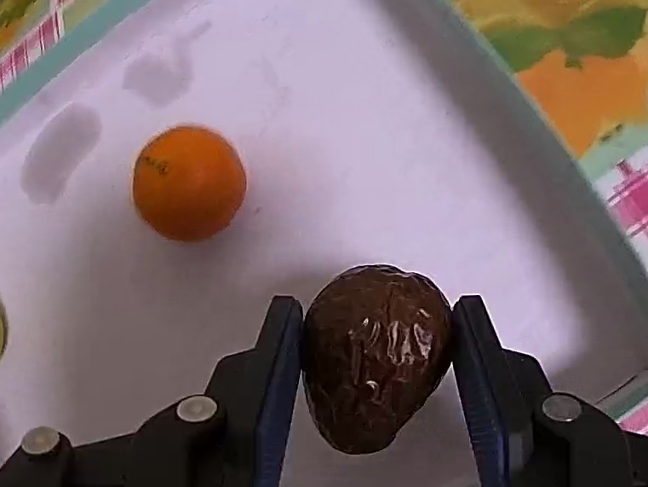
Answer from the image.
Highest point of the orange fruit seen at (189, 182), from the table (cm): 3.3
